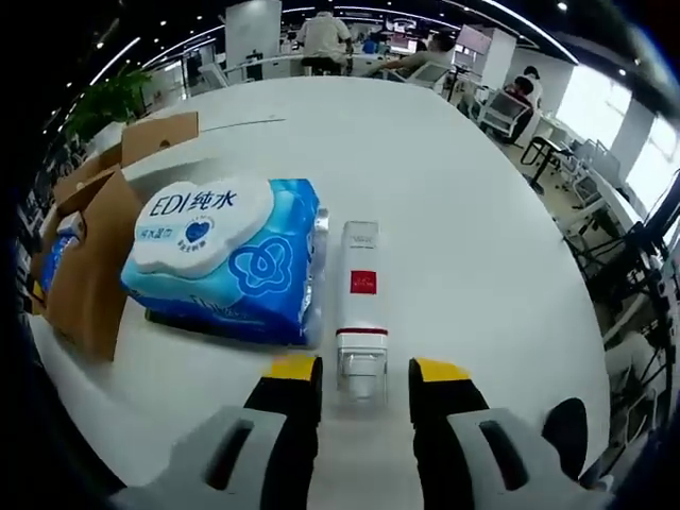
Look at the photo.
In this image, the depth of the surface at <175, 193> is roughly 0.113 meters.
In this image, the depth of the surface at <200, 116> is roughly 0.399 meters.
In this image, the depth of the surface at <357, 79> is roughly 0.655 meters.
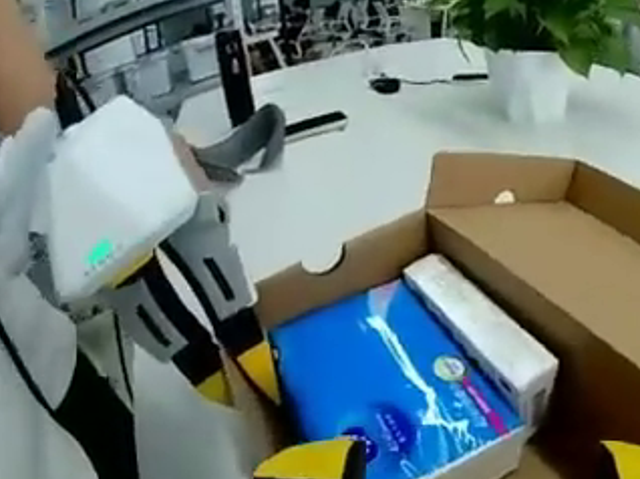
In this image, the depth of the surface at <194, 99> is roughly 1.423 meters.
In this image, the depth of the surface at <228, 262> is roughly 0.215 meters.
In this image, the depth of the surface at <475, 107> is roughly 0.728 meters.
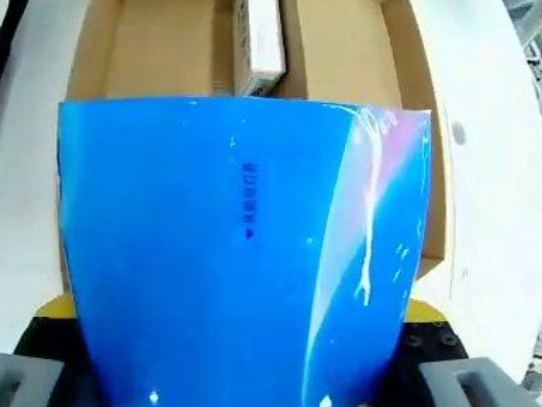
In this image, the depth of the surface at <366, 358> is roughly 0.071 meters.
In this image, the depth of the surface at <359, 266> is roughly 0.067 meters.
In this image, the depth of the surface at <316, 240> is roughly 0.064 meters.
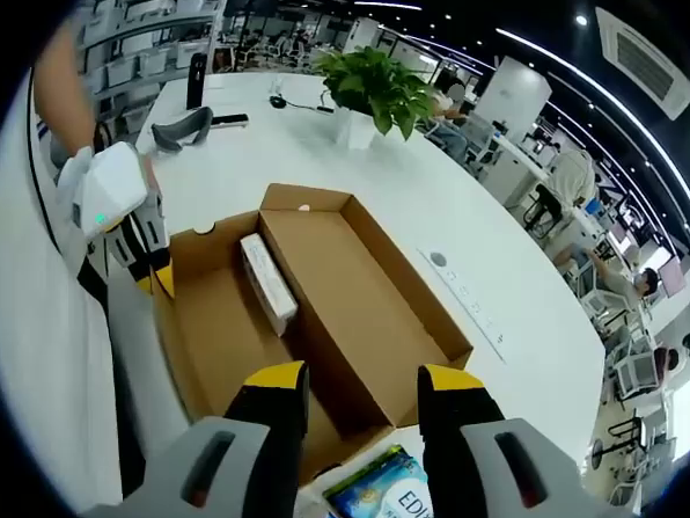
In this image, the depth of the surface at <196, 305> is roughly 0.277 meters.
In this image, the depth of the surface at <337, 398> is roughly 0.255 meters.
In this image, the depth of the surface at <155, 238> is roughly 0.200 meters.
